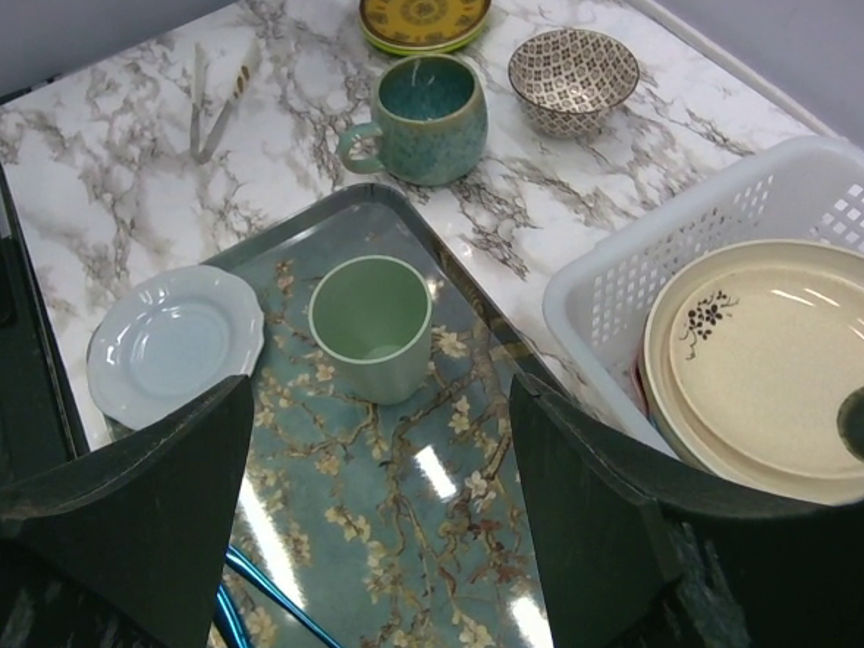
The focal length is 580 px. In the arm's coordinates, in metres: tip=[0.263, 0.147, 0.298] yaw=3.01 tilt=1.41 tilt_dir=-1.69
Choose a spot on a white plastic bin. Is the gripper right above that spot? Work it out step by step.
White plastic bin: at (804, 188)
Where the gripper would land: (425, 552)
Error right in the image ≈ 0.289 m
Error up in the image ≈ 0.228 m
Image right, in the arm's axes = (cos(yaw), sin(yaw)) = (cos(3.01), sin(3.01)) = (-0.991, 0.131)
Image up, in the arm's axes = (-sin(yaw), cos(yaw)) = (-0.131, -0.991)
Move = error right × image right + error up × image up = 0.289 × (-0.991, 0.131) + 0.228 × (-0.131, -0.991) = (-0.316, -0.188) m
Goal = tip + move = (0.263, 0.147) + (-0.316, -0.188) = (-0.053, -0.041) m
Length of the move = √((-0.316)² + (-0.188)²) = 0.368 m
Lined up (within 0.02 m)? 0.368 ≥ 0.02, so no
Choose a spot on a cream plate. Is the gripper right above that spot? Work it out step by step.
Cream plate: at (185, 332)
Where the gripper would land: (425, 552)
Error right in the image ≈ -0.195 m
Error up in the image ≈ 0.176 m
Image right, in the arm's axes = (cos(yaw), sin(yaw)) = (cos(3.01), sin(3.01)) = (-0.991, 0.131)
Image up, in the arm's axes = (-sin(yaw), cos(yaw)) = (-0.131, -0.991)
Move = error right × image right + error up × image up = -0.195 × (-0.991, 0.131) + 0.176 × (-0.131, -0.991) = (0.170, -0.200) m
Goal = tip + move = (0.263, 0.147) + (0.170, -0.200) = (0.433, -0.053) m
Length of the move = √(0.170² + (-0.200)²) = 0.262 m
Lined up (within 0.02 m)? 0.262 ≥ 0.02, so no
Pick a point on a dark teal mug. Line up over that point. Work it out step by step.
Dark teal mug: at (426, 126)
Where the gripper would land: (425, 552)
Error right in the image ≈ 0.014 m
Error up in the image ≈ 0.318 m
Image right, in the arm's axes = (cos(yaw), sin(yaw)) = (cos(3.01), sin(3.01)) = (-0.991, 0.131)
Image up, in the arm's axes = (-sin(yaw), cos(yaw)) = (-0.131, -0.991)
Move = error right × image right + error up × image up = 0.014 × (-0.991, 0.131) + 0.318 × (-0.131, -0.991) = (-0.056, -0.313) m
Goal = tip + move = (0.263, 0.147) + (-0.056, -0.313) = (0.207, -0.166) m
Length of the move = √((-0.056)² + (-0.313)²) = 0.318 m
Lined up to begin with (within 0.02 m)? 0.318 ≥ 0.02, so no
